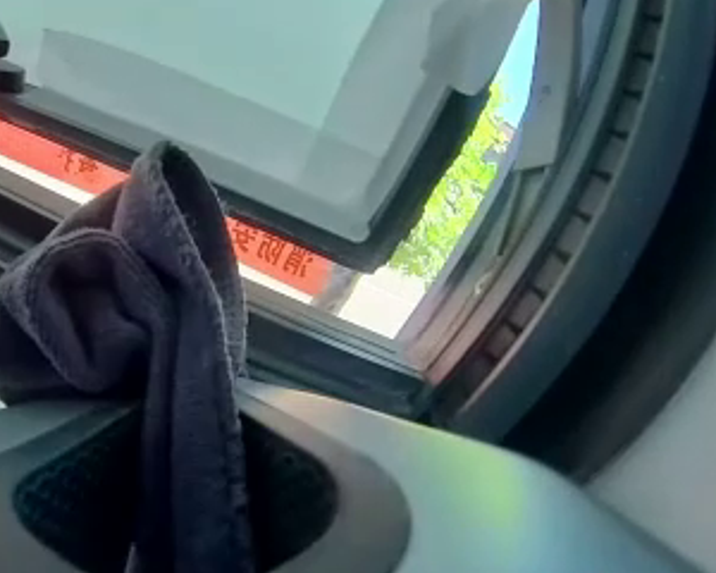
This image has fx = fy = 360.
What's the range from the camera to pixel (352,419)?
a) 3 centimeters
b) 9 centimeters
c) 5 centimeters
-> b) 9 centimeters
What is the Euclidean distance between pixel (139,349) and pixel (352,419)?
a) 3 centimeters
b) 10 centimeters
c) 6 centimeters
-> c) 6 centimeters
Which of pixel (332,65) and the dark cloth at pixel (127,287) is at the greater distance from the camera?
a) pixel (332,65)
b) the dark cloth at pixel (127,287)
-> a) pixel (332,65)
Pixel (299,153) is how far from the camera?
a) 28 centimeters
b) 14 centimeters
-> a) 28 centimeters
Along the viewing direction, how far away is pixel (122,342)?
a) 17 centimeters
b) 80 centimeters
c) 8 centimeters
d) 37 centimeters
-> c) 8 centimeters
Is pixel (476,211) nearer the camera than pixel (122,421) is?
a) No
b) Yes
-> a) No
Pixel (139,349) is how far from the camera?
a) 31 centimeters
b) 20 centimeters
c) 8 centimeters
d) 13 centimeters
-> c) 8 centimeters
